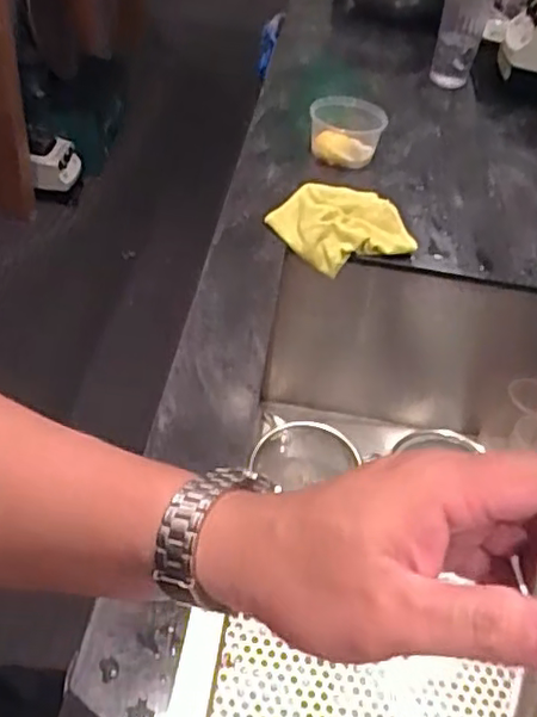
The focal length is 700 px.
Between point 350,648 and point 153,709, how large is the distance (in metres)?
0.297

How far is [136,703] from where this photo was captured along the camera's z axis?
0.479 metres

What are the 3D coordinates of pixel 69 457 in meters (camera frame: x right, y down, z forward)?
(-0.094, 0.047, 0.336)

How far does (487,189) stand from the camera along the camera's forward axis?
41.53 inches

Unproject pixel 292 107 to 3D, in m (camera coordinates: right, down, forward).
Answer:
(0.041, -0.417, 1.150)

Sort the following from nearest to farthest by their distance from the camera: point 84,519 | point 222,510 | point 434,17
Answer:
point 222,510 < point 84,519 < point 434,17

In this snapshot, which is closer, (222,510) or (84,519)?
(222,510)

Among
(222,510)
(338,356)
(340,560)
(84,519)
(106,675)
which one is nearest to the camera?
(340,560)

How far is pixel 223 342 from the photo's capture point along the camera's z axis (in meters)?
0.732

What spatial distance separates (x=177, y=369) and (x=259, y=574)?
464 mm

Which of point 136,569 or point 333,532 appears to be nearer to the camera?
point 333,532

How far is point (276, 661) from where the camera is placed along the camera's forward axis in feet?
1.844

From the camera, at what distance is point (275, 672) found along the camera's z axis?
0.557 m

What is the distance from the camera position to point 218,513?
0.922 feet

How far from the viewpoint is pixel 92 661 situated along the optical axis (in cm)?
49.2

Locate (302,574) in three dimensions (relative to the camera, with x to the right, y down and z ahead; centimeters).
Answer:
(1.2, 7.4, 24.4)

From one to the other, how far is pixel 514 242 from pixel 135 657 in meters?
0.671

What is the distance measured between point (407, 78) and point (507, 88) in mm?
195

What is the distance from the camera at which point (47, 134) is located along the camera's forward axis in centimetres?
229.2

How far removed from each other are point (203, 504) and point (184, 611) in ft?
0.899

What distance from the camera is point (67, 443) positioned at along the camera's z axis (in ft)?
1.129

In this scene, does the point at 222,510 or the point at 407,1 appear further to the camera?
the point at 407,1

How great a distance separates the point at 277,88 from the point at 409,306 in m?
0.470
